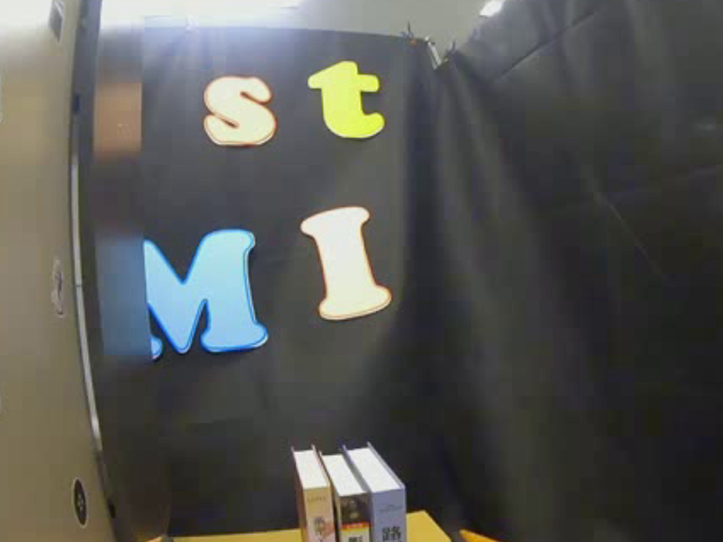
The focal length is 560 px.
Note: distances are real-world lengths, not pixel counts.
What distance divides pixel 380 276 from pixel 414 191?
26.2cm

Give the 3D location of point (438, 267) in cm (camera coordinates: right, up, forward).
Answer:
(17.5, 0.9, 122.7)

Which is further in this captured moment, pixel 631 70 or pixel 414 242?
pixel 414 242

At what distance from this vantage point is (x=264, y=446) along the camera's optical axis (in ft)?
3.508

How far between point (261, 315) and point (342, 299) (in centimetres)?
18.1

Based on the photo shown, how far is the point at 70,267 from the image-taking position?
1.421 feet

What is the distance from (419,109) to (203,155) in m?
0.579

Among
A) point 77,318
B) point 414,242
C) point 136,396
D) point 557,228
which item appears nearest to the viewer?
point 77,318

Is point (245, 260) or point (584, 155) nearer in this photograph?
point (584, 155)

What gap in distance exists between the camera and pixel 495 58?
1143 millimetres

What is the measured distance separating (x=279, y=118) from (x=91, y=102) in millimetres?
858

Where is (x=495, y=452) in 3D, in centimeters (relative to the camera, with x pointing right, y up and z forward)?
(27.7, -40.9, 101.3)

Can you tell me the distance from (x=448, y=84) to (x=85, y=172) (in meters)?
1.127

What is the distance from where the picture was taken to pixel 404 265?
122.7 centimetres

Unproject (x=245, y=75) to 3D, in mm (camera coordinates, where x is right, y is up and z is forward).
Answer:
(-281, 564, 1269)

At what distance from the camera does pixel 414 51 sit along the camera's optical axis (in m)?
1.445

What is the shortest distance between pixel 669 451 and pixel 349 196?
901 millimetres

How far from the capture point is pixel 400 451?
44.33 inches

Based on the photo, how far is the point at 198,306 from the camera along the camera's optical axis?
3.609 ft

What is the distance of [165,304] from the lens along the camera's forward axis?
1083 millimetres

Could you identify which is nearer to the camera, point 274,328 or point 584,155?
point 584,155

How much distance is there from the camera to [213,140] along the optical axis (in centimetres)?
120.0

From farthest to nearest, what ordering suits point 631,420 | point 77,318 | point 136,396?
point 631,420 → point 136,396 → point 77,318
